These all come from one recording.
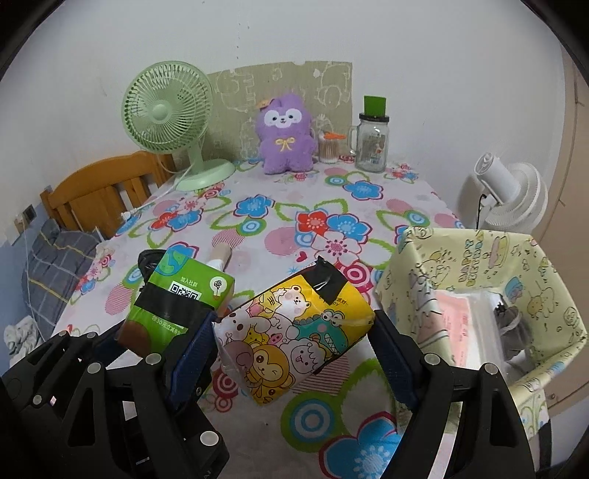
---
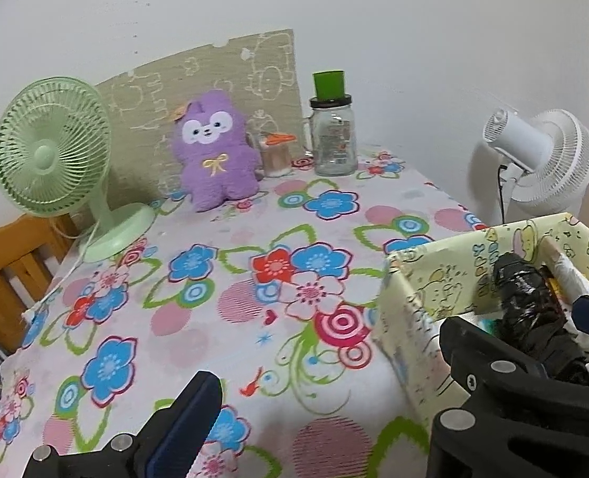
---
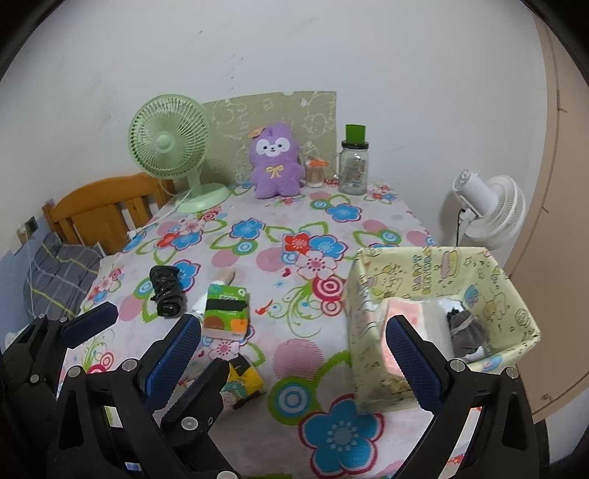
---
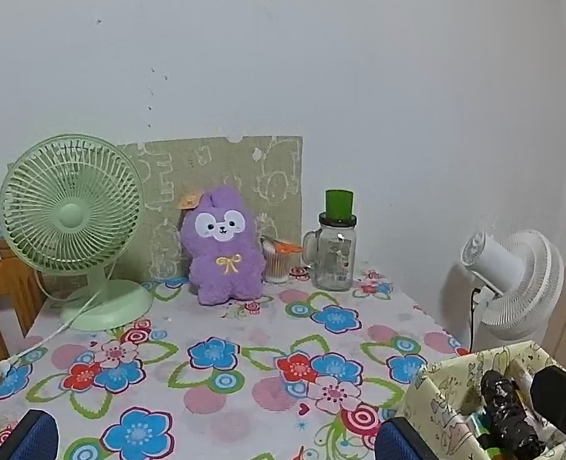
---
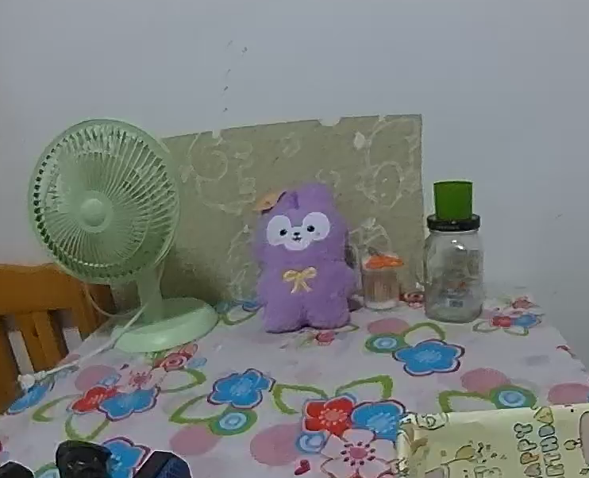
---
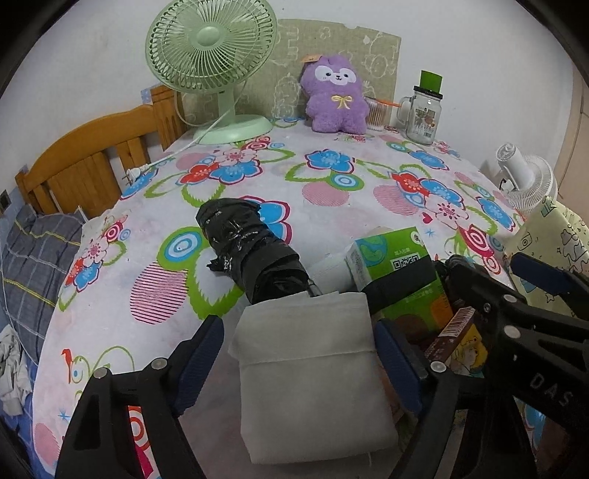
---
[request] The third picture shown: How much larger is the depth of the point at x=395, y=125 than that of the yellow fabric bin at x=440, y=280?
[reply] About 333 mm.
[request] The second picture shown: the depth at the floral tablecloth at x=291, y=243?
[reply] About 426 mm.
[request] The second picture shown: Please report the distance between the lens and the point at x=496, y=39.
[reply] About 600 mm.
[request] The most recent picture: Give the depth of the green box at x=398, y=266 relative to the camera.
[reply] About 133 mm.
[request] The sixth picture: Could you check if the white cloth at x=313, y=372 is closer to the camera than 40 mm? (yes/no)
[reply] No.
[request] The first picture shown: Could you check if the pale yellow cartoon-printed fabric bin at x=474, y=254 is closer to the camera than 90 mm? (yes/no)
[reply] No.
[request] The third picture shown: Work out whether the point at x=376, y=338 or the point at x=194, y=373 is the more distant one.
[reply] The point at x=194, y=373.
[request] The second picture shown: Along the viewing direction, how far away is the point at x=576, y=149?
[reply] About 483 mm.
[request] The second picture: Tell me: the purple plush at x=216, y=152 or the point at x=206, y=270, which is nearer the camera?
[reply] The point at x=206, y=270.
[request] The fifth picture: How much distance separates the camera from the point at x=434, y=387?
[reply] About 483 mm.
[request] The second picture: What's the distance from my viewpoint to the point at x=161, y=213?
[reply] About 598 mm.
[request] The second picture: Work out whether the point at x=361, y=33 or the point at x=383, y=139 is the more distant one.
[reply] The point at x=383, y=139.
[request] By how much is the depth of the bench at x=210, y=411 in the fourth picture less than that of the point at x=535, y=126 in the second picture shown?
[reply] 207 mm.
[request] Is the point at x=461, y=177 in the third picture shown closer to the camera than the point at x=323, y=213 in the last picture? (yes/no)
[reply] No.
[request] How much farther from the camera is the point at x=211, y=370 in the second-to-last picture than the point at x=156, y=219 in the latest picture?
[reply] 373 mm.
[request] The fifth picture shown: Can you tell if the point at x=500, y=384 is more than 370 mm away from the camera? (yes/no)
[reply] Yes.
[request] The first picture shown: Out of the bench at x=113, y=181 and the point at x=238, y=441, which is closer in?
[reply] The point at x=238, y=441.
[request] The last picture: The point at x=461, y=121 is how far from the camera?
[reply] About 492 mm.
